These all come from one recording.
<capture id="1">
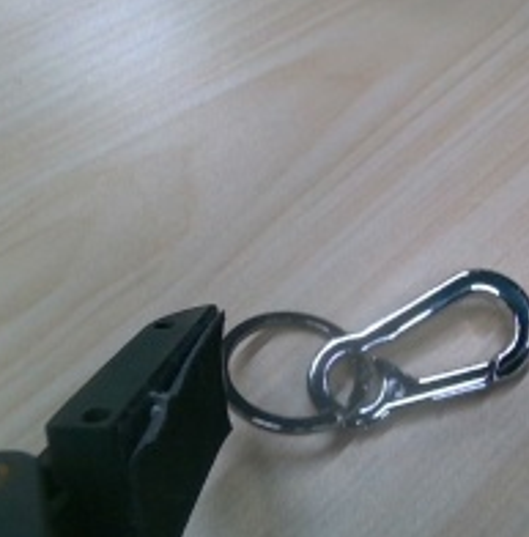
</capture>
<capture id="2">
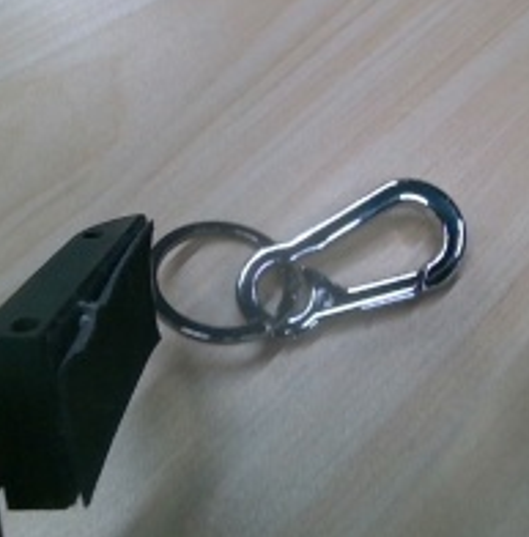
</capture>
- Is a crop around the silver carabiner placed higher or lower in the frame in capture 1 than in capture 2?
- lower
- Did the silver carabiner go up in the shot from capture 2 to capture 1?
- no
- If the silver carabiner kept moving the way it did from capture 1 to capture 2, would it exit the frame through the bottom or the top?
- the top
